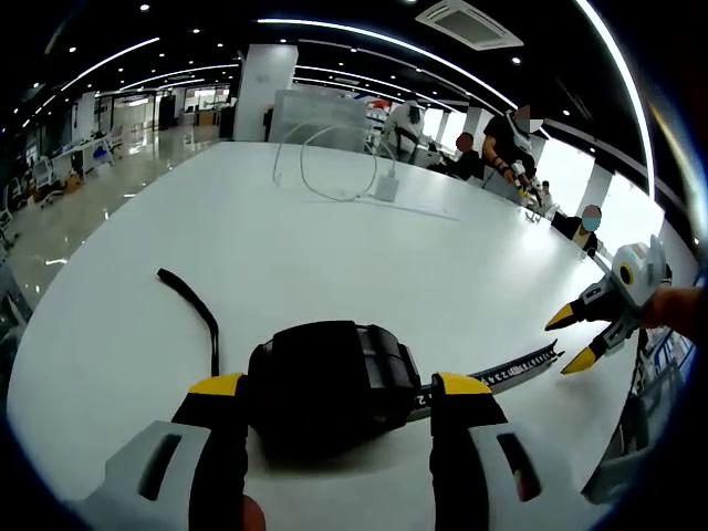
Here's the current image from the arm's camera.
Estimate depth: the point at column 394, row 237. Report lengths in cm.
36.9 cm.
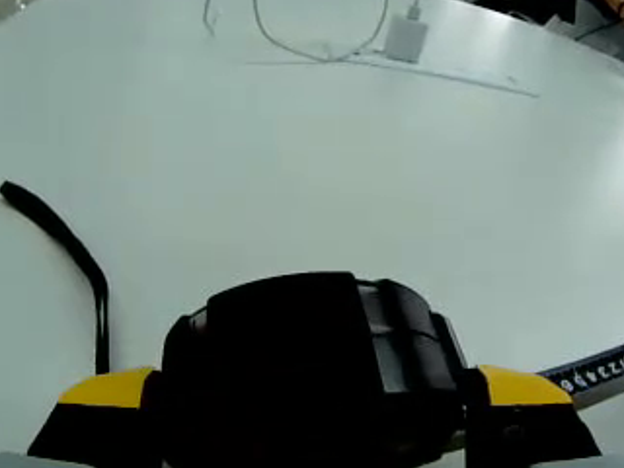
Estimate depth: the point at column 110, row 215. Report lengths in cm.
21.5 cm.
